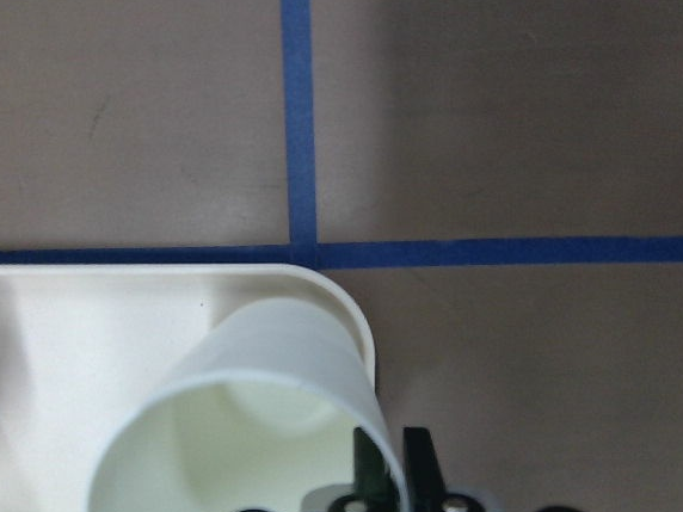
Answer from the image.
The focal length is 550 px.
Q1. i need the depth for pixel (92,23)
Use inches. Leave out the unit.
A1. 7.3

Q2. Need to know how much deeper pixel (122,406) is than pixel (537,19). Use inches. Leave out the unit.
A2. 1.1

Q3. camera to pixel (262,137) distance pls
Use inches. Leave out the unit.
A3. 7.6

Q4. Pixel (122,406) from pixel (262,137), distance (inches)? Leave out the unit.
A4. 4.6

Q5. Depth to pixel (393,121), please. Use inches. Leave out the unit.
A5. 7.6

